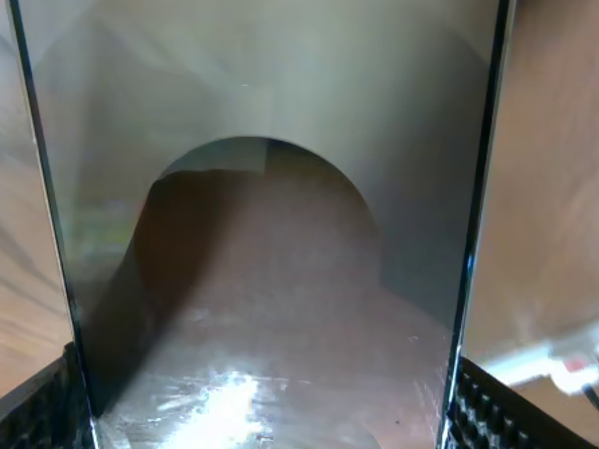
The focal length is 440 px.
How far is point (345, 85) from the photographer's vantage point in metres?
0.07

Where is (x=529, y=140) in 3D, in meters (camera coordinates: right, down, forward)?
(0.105, -0.038, 0.203)

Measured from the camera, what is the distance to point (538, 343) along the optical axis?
1.871 feet

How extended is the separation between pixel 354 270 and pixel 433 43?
0.131 feet

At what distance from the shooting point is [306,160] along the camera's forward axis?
74 millimetres

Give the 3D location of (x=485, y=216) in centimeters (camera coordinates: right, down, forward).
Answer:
(10.4, -0.5, 25.0)

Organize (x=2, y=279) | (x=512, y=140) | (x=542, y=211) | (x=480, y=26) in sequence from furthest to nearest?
(x=542, y=211)
(x=512, y=140)
(x=2, y=279)
(x=480, y=26)

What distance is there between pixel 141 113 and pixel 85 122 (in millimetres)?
10

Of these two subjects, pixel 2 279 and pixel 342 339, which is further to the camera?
pixel 2 279

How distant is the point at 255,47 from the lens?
6.8cm

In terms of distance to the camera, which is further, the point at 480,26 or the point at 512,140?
the point at 512,140

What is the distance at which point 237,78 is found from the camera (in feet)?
0.23

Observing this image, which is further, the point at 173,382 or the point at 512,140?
the point at 512,140

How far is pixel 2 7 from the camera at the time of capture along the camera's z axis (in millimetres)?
99

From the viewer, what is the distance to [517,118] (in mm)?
188

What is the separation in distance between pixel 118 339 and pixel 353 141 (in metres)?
0.06

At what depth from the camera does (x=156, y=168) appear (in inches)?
2.93

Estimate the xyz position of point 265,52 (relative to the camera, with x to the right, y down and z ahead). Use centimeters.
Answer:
(-0.5, -2.7, 6.9)

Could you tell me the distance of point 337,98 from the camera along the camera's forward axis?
0.234ft

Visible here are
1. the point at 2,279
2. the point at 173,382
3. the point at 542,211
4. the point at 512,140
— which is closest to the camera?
the point at 173,382

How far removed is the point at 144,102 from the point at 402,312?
0.196ft

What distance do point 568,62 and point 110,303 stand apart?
18.0 centimetres
